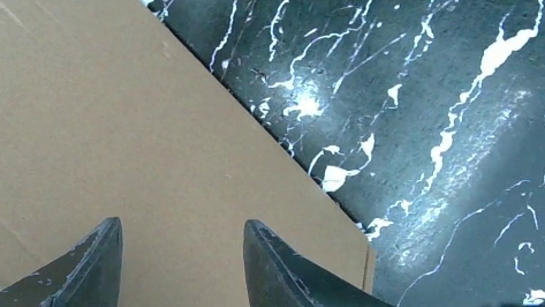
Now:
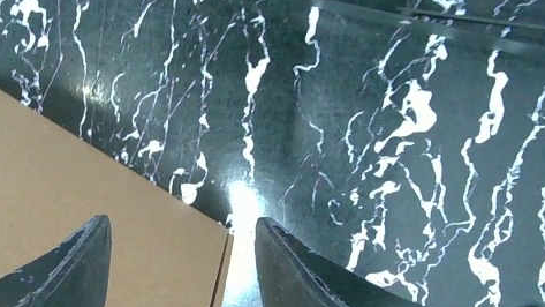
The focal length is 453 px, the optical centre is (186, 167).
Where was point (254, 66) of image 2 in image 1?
[507, 36]
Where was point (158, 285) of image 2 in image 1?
out of view
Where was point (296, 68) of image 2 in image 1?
out of view
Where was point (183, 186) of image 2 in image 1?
[330, 169]
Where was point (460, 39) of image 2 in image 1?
out of view
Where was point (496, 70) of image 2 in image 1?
out of view
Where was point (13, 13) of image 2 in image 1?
out of view
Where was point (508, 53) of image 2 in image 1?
out of view
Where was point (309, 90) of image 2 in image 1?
out of view
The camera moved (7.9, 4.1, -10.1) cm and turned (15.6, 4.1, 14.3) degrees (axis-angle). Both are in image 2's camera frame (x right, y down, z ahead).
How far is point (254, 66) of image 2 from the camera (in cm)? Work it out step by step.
In image 1: (507, 36)
Lens distortion: small
Without the rotation = (507, 36) rotated by (-15.6, -4.1, -14.3) degrees = (421, 101)
Shift in x = 421 - 254 = 167 px
Pixels from centre = 421 - 186 = 235 px
Depth = (focal length · move right - pixels from centre · move ahead) / shift = (453 · 7.9 - 235 · (-10.1)) / 167 = (3578.7 - (-2373.5)) / 167 = 5952.2 / 167 = 35.6 cm
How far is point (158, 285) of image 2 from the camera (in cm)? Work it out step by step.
In image 1: out of view, so can't triangulate
Depth ≈ 26.6 cm
